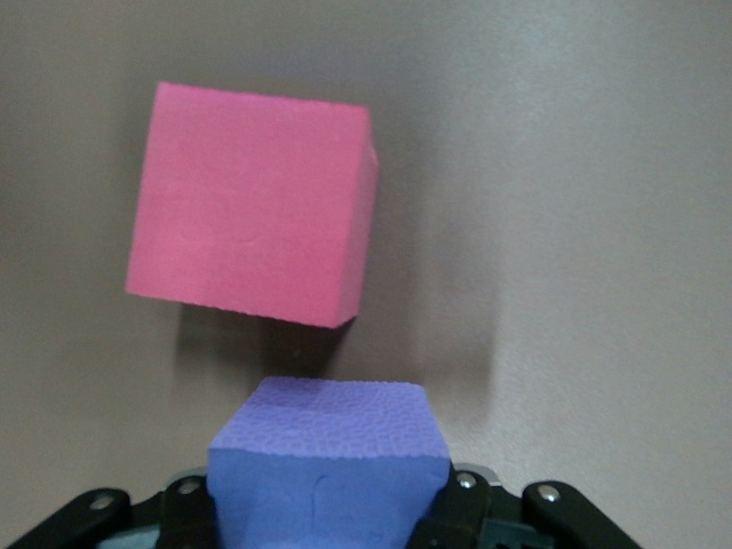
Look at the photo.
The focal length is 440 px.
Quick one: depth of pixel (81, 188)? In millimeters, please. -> Approximately 183 millimeters
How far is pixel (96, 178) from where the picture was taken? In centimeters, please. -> Approximately 18.3 centimeters
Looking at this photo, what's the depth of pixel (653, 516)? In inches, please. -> Approximately 6.4 inches
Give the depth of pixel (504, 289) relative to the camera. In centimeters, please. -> Approximately 16.9 centimeters
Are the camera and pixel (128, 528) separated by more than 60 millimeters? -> Yes
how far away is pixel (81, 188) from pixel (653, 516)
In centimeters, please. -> Approximately 25.9 centimeters
